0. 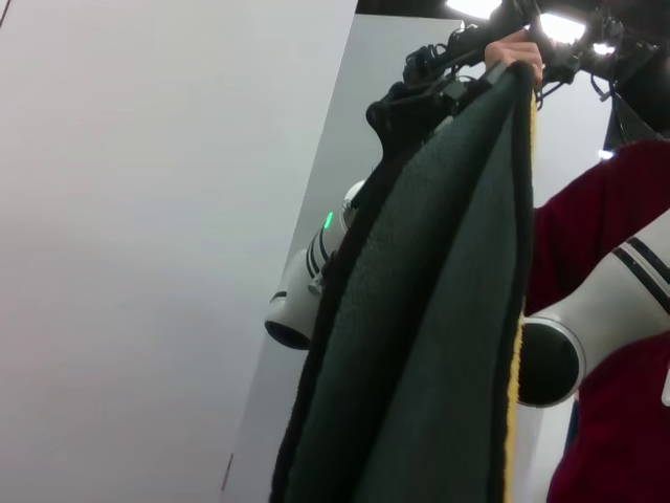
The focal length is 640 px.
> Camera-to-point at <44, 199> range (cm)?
70 cm
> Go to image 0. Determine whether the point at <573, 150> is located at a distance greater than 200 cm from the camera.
No
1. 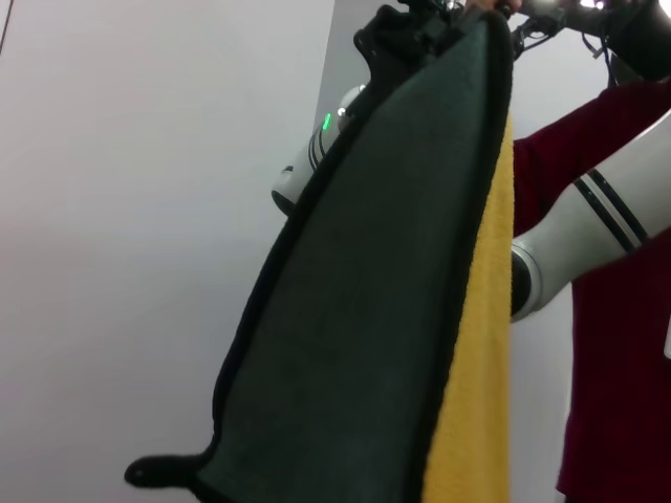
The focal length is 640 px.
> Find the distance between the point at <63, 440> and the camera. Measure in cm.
73 cm
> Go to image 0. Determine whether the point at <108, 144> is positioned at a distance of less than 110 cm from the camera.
Yes
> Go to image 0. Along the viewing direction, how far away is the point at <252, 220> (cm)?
75 cm
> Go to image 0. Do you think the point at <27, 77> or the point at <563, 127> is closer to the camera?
The point at <27, 77>
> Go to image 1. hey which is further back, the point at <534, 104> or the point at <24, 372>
The point at <534, 104>
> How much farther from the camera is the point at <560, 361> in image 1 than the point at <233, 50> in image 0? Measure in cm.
68 cm
